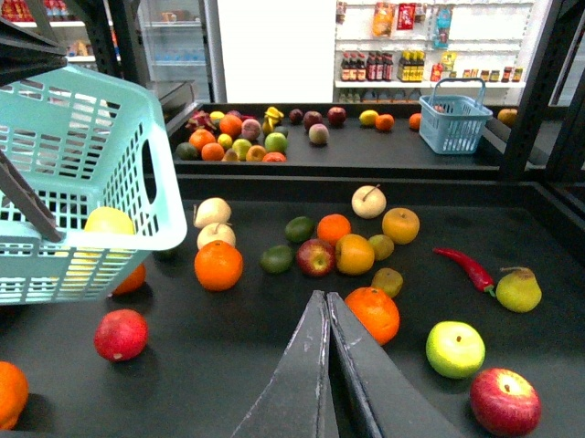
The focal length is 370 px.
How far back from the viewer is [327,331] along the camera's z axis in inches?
3.22

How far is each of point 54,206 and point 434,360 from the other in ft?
2.04

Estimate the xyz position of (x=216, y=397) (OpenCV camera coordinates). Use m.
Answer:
(-0.113, 0.257, 0.534)

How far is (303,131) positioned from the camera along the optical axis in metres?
1.55

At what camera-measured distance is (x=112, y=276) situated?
0.44 meters

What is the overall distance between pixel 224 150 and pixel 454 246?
0.90 meters

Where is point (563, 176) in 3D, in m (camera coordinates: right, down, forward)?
(0.768, -0.133, 1.022)

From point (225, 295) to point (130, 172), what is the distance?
12.25 inches

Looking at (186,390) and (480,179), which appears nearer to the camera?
(186,390)

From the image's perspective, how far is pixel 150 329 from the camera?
0.65 meters

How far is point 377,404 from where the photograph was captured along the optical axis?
6.1cm

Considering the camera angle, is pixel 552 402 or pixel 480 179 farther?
pixel 480 179

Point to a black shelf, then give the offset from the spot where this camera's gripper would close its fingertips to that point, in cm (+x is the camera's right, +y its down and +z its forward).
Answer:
[210,383], offset (-13.3, 22.3, 45.2)

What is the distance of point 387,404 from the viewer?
0.06m

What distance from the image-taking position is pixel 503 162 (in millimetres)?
1032

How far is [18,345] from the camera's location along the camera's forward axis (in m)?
0.62

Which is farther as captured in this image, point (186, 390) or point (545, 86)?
point (545, 86)

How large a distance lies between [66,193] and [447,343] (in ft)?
2.05
